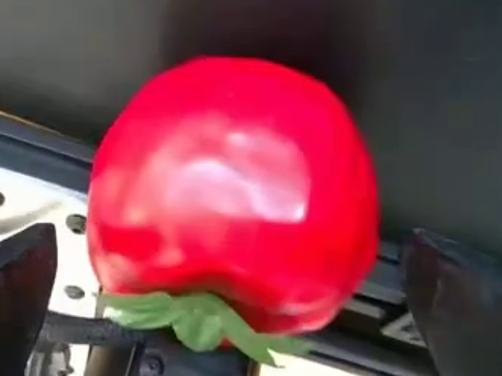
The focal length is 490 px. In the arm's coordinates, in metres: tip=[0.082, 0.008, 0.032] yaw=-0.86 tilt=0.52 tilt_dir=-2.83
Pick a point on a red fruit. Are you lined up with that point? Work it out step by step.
Red fruit: pixel (234, 196)
Going straight down, the gripper lands at: (258, 110)
Offset right in the image ≈ 0.000 m
Offset up in the image ≈ 0.020 m, ignoring height (the point only appears below the landing spot because of the viewpoint)
Image right, in the arm's axes = (cos(yaw), sin(yaw)) = (cos(-0.86), sin(-0.86)) = (0.652, -0.758)
Image up, in the arm's axes = (-sin(yaw), cos(yaw)) = (0.758, 0.652)
Move = offset right × image right + offset up × image up = 0.000 × (0.652, -0.758) + 0.020 × (0.758, 0.652) = (0.015, 0.013) m
Target = tip + move = (0.082, 0.008) + (0.015, 0.013) = (0.097, 0.021) m
Length of the move = √(0.015² + 0.013²) = 0.01985 m
Lined up (within 0.02 m)? 0.01985 < 0.02, so yes
